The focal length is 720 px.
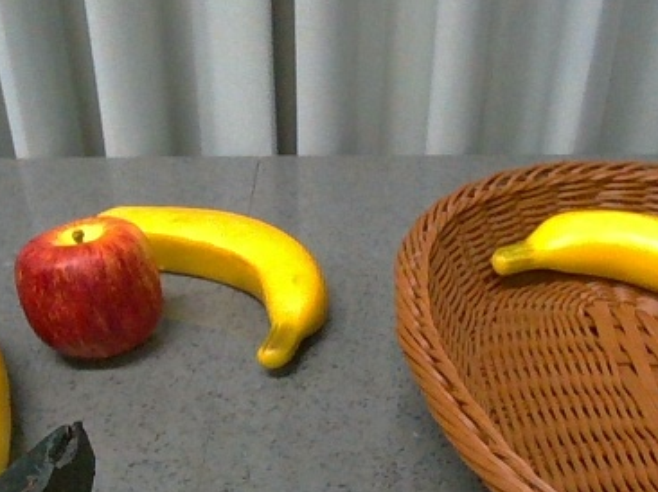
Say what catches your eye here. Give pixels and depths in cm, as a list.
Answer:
- banana basket [536, 431]: 31.6 cm

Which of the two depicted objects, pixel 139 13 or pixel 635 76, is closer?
pixel 139 13

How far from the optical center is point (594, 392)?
13.41 inches

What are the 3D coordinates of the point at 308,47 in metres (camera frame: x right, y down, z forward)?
(-0.018, -0.169, 0.618)

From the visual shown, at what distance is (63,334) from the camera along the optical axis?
0.351 meters

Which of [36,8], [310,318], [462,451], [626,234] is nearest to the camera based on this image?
[462,451]

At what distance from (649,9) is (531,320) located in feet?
1.266

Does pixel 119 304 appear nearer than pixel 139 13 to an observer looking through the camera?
Yes

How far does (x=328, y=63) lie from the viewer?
62.9 cm

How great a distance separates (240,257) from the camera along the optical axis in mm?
418

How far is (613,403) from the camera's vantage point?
0.335 metres

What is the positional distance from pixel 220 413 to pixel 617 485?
177mm

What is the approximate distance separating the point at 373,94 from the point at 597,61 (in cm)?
19.7

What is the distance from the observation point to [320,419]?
0.335m

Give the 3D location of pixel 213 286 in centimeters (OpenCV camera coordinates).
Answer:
(-7.2, 2.5, 44.0)

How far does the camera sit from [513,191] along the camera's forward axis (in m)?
0.423

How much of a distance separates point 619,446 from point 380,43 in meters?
0.431

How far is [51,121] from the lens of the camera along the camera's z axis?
0.645 meters
